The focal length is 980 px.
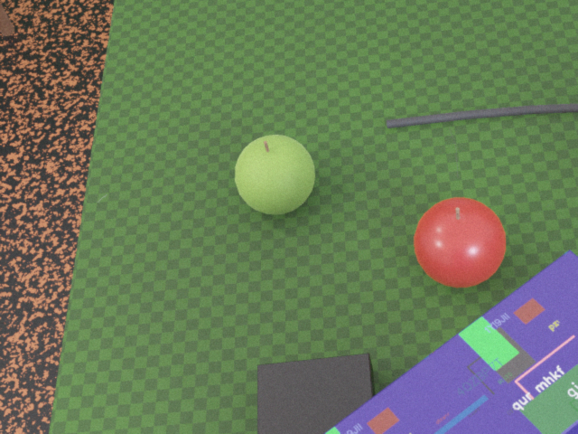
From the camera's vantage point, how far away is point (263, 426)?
62.2 cm

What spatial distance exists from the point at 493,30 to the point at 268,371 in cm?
36.5

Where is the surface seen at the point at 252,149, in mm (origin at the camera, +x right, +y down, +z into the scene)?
(-27, -49, 721)

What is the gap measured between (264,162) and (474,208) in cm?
15.6

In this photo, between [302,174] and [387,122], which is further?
[387,122]

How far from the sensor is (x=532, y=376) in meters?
0.397

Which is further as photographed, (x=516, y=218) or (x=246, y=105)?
(x=246, y=105)

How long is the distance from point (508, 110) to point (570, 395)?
1.334ft

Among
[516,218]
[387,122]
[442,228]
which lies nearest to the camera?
[442,228]

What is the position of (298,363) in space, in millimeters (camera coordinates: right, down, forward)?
(6, 95, 644)

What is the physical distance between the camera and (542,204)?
2.339 ft

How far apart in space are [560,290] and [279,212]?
13.21 inches

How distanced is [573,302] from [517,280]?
0.880 feet

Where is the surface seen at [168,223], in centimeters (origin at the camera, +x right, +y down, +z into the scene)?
(-9.4, 0.5, 76.3)

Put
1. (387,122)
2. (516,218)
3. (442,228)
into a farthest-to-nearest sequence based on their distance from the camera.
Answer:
(387,122), (516,218), (442,228)

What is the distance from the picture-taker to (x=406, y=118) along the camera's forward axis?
2.541ft

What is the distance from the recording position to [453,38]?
82.7 centimetres

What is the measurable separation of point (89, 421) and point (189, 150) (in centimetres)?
24.1

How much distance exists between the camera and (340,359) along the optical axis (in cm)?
64.0

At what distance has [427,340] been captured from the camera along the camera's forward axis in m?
0.664

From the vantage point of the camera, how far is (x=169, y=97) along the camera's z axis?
2.773 feet

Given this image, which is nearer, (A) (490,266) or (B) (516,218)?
(A) (490,266)

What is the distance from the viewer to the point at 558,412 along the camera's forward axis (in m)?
0.387
